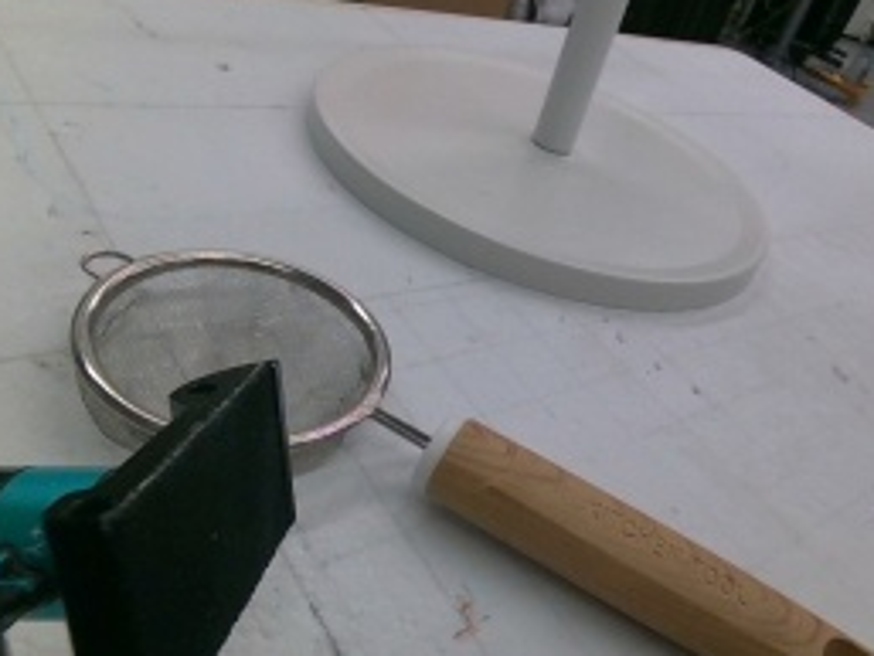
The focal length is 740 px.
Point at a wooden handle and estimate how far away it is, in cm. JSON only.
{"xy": [579, 531], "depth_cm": 15.8}
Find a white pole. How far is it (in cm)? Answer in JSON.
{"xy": [586, 49], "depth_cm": 30.3}
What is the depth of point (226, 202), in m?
0.239
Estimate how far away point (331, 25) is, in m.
0.396
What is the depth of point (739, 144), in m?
0.464
